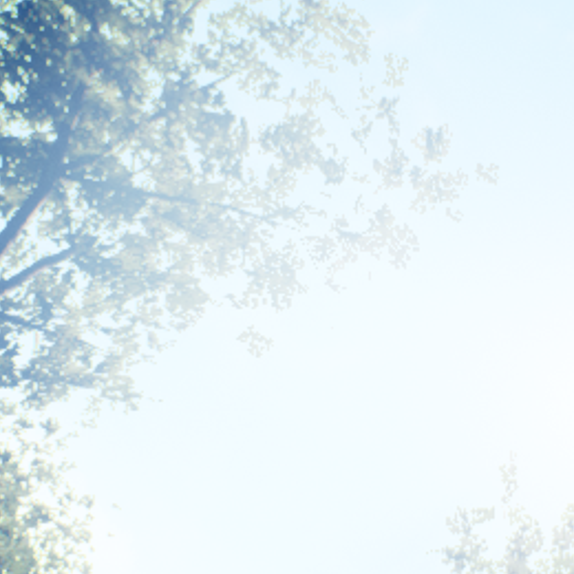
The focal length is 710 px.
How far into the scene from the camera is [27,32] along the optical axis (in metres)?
21.6

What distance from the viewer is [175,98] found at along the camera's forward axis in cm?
1738

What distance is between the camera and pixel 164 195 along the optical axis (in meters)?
20.1

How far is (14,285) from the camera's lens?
21.5m

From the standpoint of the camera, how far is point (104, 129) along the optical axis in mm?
23007
